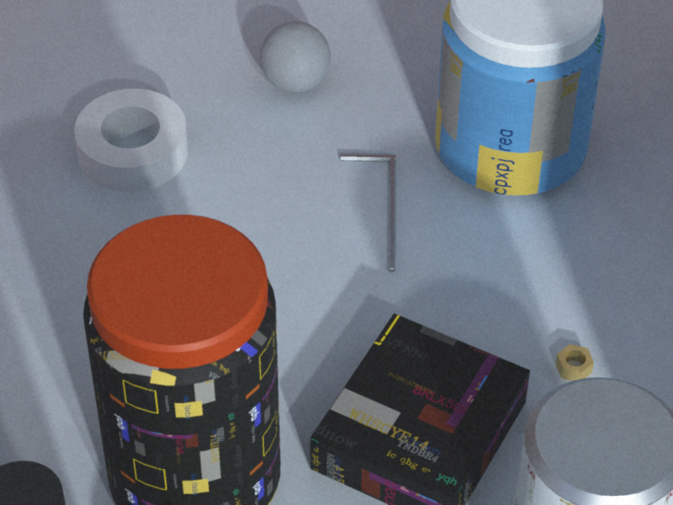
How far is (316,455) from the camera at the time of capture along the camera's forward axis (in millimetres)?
878

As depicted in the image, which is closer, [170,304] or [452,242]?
[170,304]

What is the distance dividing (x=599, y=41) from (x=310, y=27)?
17.3cm

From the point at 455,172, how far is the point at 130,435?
0.28 metres

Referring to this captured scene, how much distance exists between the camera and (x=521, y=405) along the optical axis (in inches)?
35.82

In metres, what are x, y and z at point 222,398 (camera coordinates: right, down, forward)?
(-0.048, 0.061, 0.780)

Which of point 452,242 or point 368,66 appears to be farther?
point 368,66

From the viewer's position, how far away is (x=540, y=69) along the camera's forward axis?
3.073 feet

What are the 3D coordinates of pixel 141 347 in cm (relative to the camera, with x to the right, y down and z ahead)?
(-7.9, 3.8, 75.6)

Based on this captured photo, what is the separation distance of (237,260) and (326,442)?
0.12m

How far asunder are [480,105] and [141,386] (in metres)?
0.28

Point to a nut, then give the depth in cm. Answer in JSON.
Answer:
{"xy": [576, 355], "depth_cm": 93.1}

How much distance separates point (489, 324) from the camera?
3.114 feet

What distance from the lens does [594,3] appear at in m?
0.95

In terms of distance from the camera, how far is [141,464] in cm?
81.6

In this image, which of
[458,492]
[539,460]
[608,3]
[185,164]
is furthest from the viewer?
[608,3]

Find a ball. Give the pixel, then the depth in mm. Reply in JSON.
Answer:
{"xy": [295, 57], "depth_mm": 1029}

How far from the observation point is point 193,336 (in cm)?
75.7

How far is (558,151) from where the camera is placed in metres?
0.98
